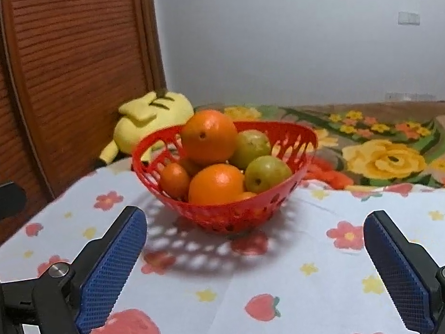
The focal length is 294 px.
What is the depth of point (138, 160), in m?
0.36
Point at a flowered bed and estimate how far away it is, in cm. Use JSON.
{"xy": [396, 147], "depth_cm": 105.1}
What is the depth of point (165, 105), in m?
1.19
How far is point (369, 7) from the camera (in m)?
1.83
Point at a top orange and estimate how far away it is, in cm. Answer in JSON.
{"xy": [209, 136], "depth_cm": 35.6}
